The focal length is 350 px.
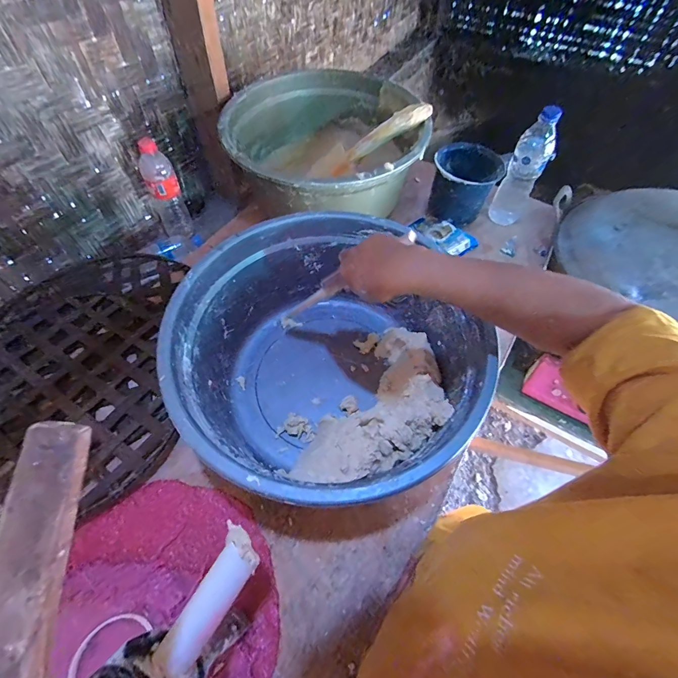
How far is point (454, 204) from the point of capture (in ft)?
2.491

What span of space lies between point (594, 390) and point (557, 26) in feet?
6.203

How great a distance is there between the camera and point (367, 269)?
40.9cm

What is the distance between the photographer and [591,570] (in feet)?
0.736

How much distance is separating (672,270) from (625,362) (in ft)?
1.467

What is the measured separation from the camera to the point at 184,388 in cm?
42.2

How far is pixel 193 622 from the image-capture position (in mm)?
276

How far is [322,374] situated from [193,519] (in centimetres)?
28.4

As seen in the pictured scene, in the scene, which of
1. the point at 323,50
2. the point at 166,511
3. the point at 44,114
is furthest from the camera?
the point at 323,50

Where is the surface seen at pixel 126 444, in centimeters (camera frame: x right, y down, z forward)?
(-31.7, 15.8, 52.2)

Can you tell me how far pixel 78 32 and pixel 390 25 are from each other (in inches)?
52.08

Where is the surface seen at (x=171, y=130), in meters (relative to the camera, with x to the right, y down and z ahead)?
(-0.384, -0.477, 0.800)

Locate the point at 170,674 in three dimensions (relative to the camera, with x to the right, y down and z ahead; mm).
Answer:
(-131, 260, 271)

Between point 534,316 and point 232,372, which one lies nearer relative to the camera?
point 534,316

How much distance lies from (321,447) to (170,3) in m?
0.839

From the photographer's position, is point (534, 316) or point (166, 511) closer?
point (534, 316)

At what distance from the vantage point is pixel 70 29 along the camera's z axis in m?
0.571

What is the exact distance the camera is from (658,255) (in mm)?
604

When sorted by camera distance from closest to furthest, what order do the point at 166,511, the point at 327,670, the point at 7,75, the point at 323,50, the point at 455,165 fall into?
1. the point at 327,670
2. the point at 166,511
3. the point at 7,75
4. the point at 455,165
5. the point at 323,50

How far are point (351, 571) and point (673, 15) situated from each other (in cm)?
209.1

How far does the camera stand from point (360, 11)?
3.857 ft

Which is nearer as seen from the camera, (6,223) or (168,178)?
(6,223)

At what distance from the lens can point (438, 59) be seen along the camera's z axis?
5.455 ft
